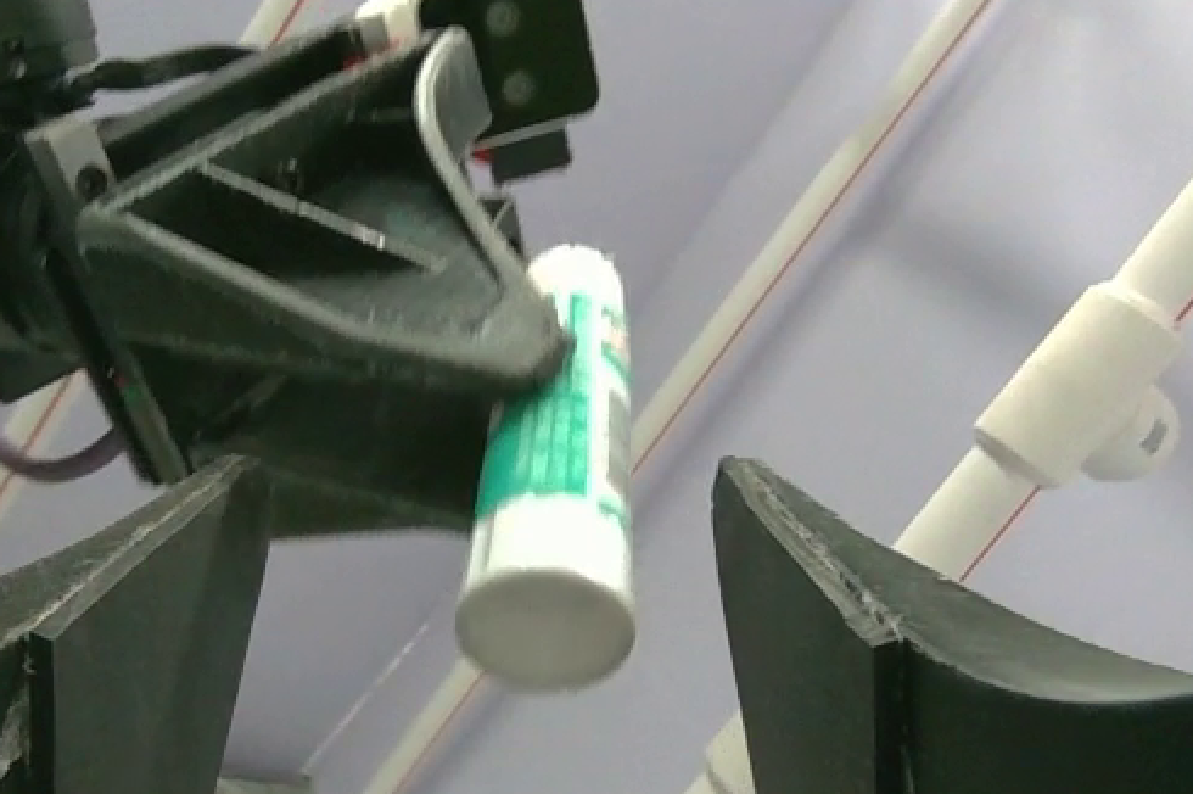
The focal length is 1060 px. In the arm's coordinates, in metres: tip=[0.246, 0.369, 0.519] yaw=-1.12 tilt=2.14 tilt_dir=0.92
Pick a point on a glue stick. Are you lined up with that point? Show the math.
Glue stick: pixel (546, 602)
Where the gripper would land if lowered straight down: (492, 485)
Error right in the picture ≈ 0.007 m
Error up in the picture ≈ -0.039 m
Picture right, in the arm's axes = (cos(yaw), sin(yaw)) = (cos(-1.12), sin(-1.12)) = (0.436, -0.900)
Picture up, in the arm's axes = (-sin(yaw), cos(yaw)) = (0.900, 0.436)
Move = error right * picture right + error up * picture up = 0.007 * (0.436, -0.900) + (-0.039) * (0.900, 0.436) = (-0.032, -0.023) m
Target = tip + move = (0.246, 0.369) + (-0.032, -0.023) = (0.214, 0.346) m
Length of the move = sqrt((-0.032)^2 + (-0.023)^2) = 0.039 m
Lined up (within 0.02 m)? 0.039 >= 0.02, so no
